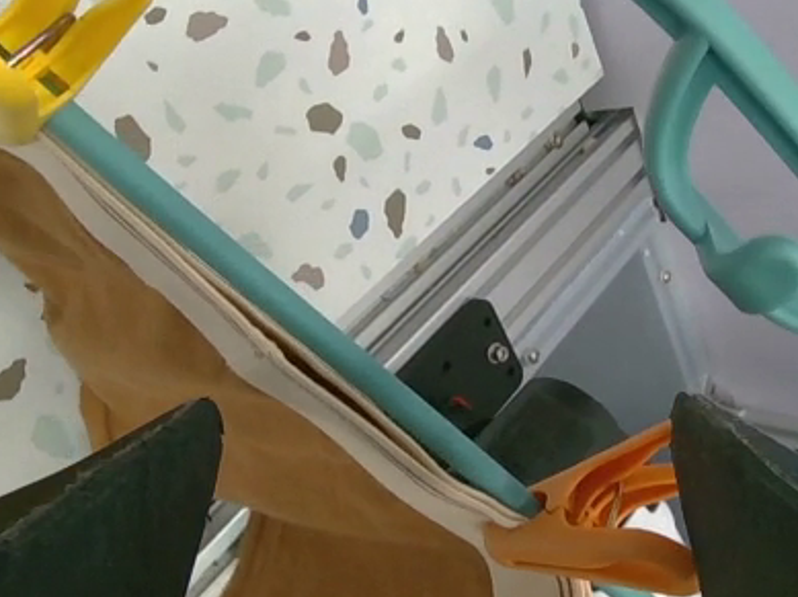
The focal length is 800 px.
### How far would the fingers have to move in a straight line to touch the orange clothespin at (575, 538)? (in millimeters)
Around 40 millimeters

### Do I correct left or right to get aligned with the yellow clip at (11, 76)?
Left

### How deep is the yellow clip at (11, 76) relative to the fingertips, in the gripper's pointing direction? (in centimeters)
Around 2.5 centimeters

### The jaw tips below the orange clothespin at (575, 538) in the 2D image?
No

